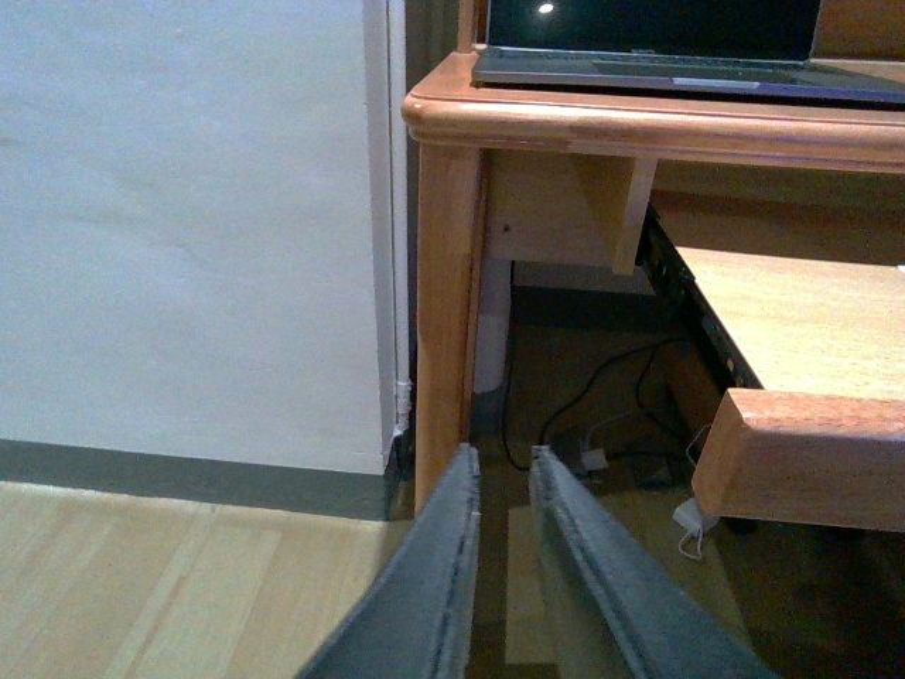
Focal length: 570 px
the desk leg at x=450, y=176 fingertip range	28.7 cm
